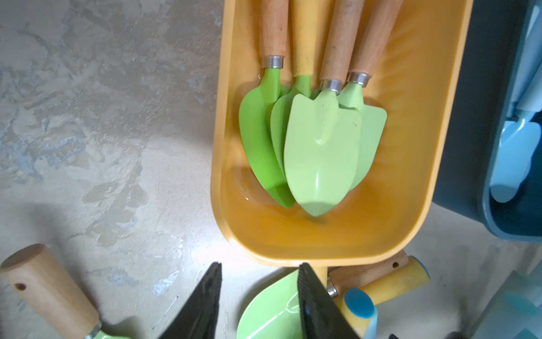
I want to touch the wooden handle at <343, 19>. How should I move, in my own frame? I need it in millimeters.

To get to the wooden handle at <343, 19>: 61 mm to the right, 117 mm up and 118 mm forward.

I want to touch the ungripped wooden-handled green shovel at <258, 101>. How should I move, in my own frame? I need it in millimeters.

To get to the ungripped wooden-handled green shovel at <258, 101>: 6 mm to the left, 61 mm up and 104 mm forward.

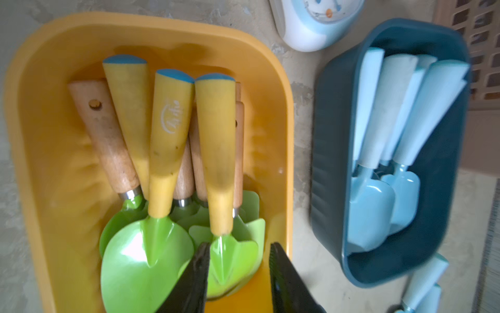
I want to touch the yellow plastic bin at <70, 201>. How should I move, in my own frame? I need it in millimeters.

To get to the yellow plastic bin: 117 mm to the left, 9 mm up and 28 mm forward.

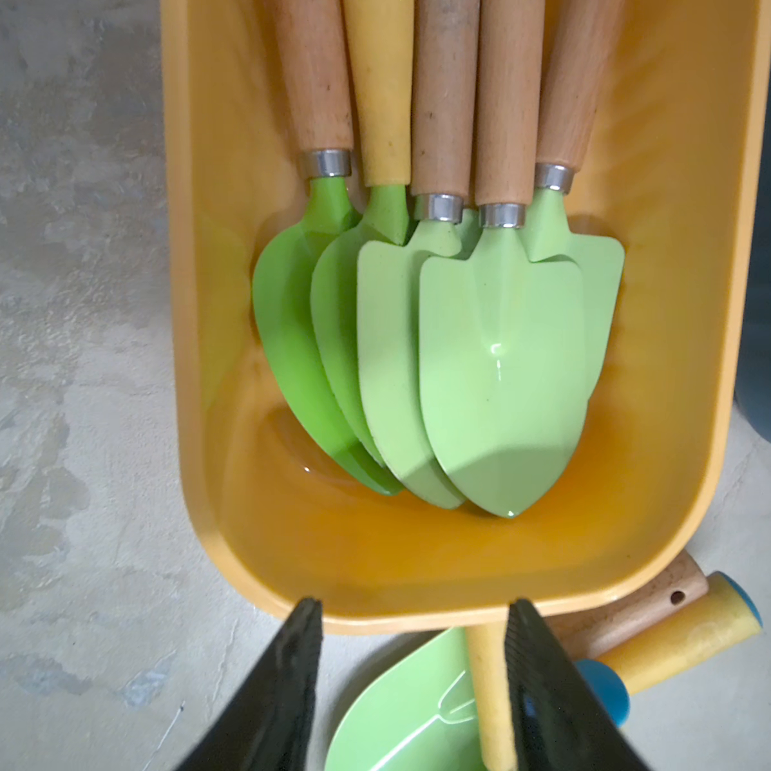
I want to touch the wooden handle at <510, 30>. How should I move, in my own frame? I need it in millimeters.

To get to the wooden handle at <510, 30>: 27 mm to the right, 119 mm up and 109 mm forward.

